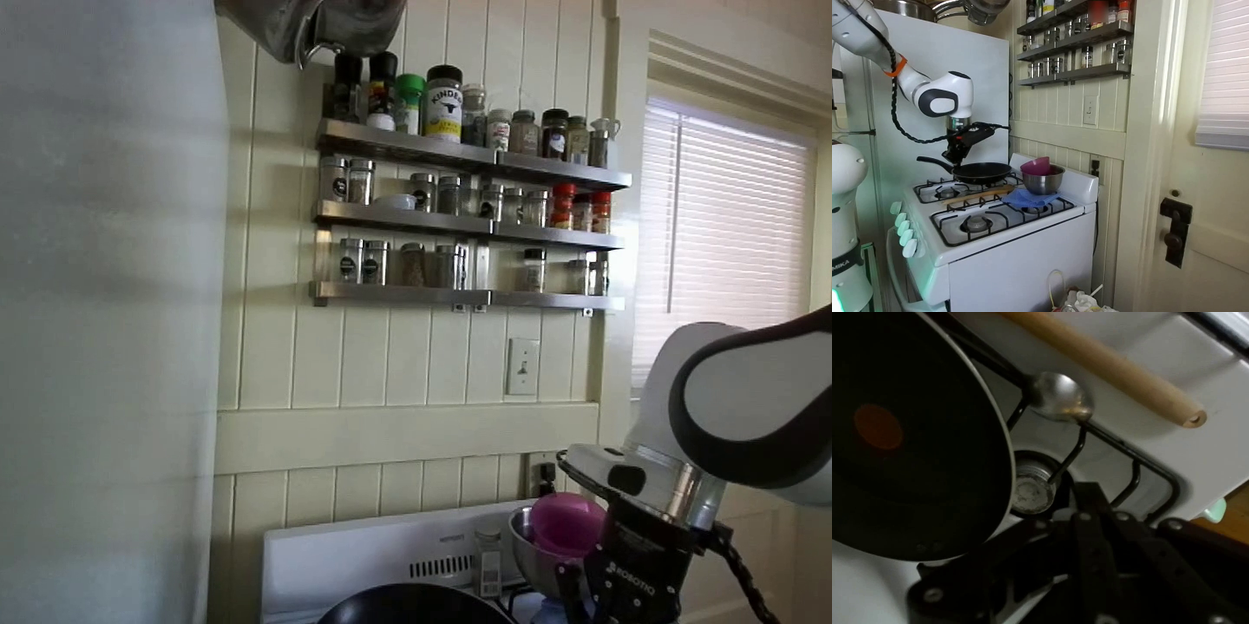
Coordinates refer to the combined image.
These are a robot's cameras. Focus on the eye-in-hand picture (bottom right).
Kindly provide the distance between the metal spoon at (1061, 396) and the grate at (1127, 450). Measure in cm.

7.7 centimetres

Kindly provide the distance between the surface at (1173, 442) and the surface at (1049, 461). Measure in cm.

11.9 centimetres

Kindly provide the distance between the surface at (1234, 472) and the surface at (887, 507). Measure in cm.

33.3 centimetres

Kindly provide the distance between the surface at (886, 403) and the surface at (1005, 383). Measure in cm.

10.6 centimetres

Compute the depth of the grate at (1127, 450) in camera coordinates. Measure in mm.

282 millimetres

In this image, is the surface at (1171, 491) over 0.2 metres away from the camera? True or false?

True

